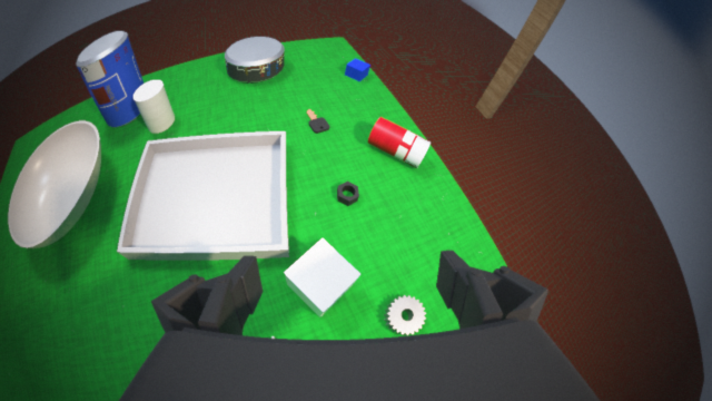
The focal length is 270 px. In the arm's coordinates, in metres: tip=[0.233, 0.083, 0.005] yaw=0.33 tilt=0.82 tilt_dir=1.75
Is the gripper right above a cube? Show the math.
Cube: pixel (320, 276)
Spot straight below the gripper: (337, 292)
Gap right in the picture ≈ -0.011 m
Gap up in the picture ≈ 0.011 m
Picture right, in the arm's axes = (cos(yaw), sin(yaw)) = (cos(0.33), sin(0.33)) = (0.946, 0.324)
Picture up, in the arm's axes = (-sin(yaw), cos(yaw)) = (-0.324, 0.946)
Move = gap right × picture right + gap up × picture up = -0.011 × (0.946, 0.324) + 0.011 × (-0.324, 0.946) = (-0.014, 0.007) m
Target = tip + move = (0.233, 0.083) + (-0.014, 0.007) = (0.219, 0.090) m
Length of the move = √((-0.014)² + 0.007²) = 0.016 m
Lined up (within 0.02 m)? 0.016 < 0.02, so yes
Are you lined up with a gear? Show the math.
Gear: pixel (412, 313)
Spot straight below the gripper: (337, 292)
Gap right in the picture ≈ 0.064 m
Gap up in the picture ≈ -0.013 m
Picture right, in the arm's axes = (cos(yaw), sin(yaw)) = (cos(0.33), sin(0.33)) = (0.946, 0.324)
Picture up, in the arm's axes = (-sin(yaw), cos(yaw)) = (-0.324, 0.946)
Move = gap right × picture right + gap up × picture up = 0.064 × (0.946, 0.324) + (-0.013) × (-0.324, 0.946) = (0.065, 0.008) m
Target = tip + move = (0.233, 0.083) + (0.065, 0.008) = (0.298, 0.091) m
Length of the move = √(0.065² + 0.008²) = 0.065 m
Lined up (within 0.02 m)? 0.065 ≥ 0.02, so no
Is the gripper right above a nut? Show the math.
Nut: pixel (350, 189)
Spot straight below the gripper: (337, 292)
Gap right in the picture ≈ 0.018 m
Gap up in the picture ≈ 0.105 m
Picture right, in the arm's axes = (cos(yaw), sin(yaw)) = (cos(0.33), sin(0.33)) = (0.946, 0.324)
Picture up, in the arm's axes = (-sin(yaw), cos(yaw)) = (-0.324, 0.946)
Move = gap right × picture right + gap up × picture up = 0.018 × (0.946, 0.324) + 0.105 × (-0.324, 0.946) = (-0.017, 0.105) m
Target = tip + move = (0.233, 0.083) + (-0.017, 0.105) = (0.216, 0.188) m
Length of the move = √((-0.017)² + 0.105²) = 0.106 m
Lined up (within 0.02 m)? 0.106 ≥ 0.02, so no
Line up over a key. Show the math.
Key: pixel (317, 123)
Spot straight below the gripper: (337, 292)
Gap right in the picture ≈ -0.018 m
Gap up in the picture ≈ 0.193 m
Picture right, in the arm's axes = (cos(yaw), sin(yaw)) = (cos(0.33), sin(0.33)) = (0.946, 0.324)
Picture up, in the arm's axes = (-sin(yaw), cos(yaw)) = (-0.324, 0.946)
Move = gap right × picture right + gap up × picture up = -0.018 × (0.946, 0.324) + 0.193 × (-0.324, 0.946) = (-0.080, 0.177) m
Target = tip + move = (0.233, 0.083) + (-0.080, 0.177) = (0.153, 0.260) m
Length of the move = √((-0.080)² + 0.177²) = 0.194 m
Lined up before the move (within 0.02 m)? 0.194 ≥ 0.02, so no
